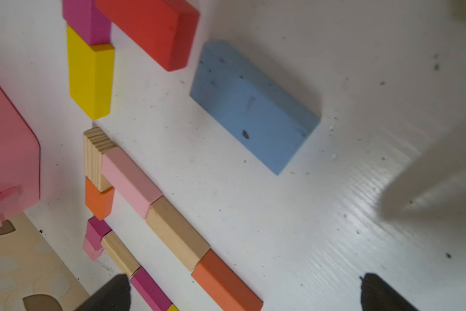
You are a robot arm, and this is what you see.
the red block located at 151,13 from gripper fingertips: 13 cm
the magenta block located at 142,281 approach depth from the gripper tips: 14 cm
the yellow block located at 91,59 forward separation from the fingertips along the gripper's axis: 11 cm
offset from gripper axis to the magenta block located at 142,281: 13 cm to the left; 18 cm down
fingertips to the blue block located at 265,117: 7 cm
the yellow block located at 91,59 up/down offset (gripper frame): 7 cm up
